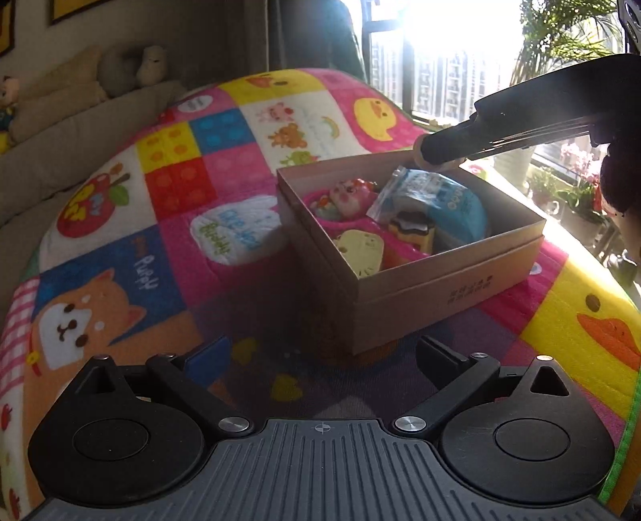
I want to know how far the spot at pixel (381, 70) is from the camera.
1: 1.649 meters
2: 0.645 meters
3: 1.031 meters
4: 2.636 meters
4: 2.636 meters
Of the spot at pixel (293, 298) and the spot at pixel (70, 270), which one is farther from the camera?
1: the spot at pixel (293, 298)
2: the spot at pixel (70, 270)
2: the spot at pixel (70, 270)
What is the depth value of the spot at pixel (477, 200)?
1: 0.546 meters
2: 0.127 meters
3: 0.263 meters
3: 0.263 meters
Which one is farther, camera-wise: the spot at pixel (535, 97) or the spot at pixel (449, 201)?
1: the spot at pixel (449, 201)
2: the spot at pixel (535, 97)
1: the spot at pixel (449, 201)
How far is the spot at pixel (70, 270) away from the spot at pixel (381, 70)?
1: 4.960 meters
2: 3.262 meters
2: 3.262 meters
